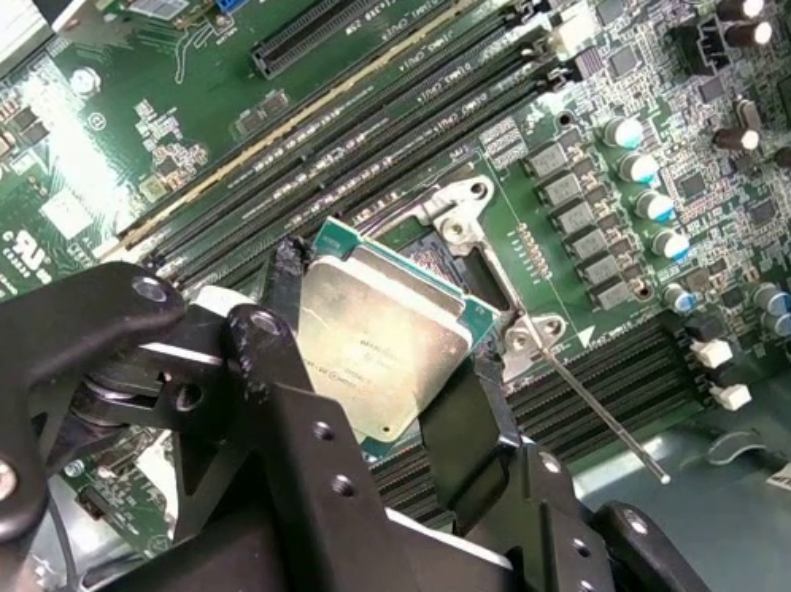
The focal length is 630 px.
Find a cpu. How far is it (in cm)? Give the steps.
Position in the image: (383, 361)
Opposite edges: (311, 252), (440, 389)
Apparent size = sqrt((440 - 311)**2 + (389 - 252)**2) = 188 px
Real size ~ 4.3 cm
Depth = focal length * real size / apparent size = 630 * 4.3 / 188 = 14.4 cm
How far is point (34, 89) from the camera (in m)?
0.186
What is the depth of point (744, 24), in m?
0.171
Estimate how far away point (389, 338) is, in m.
0.142
